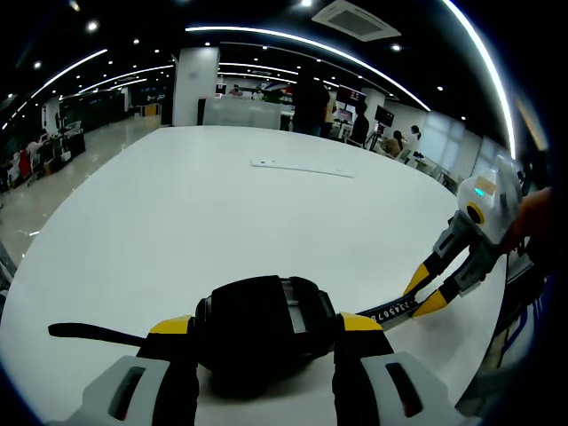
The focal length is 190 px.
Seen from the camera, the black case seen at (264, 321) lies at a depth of 7 cm.
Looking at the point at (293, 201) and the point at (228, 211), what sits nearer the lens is the point at (228, 211).
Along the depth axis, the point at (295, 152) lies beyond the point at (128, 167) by 21 cm.
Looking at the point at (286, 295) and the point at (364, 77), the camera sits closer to the point at (286, 295).
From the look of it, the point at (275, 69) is 457 cm from the camera.
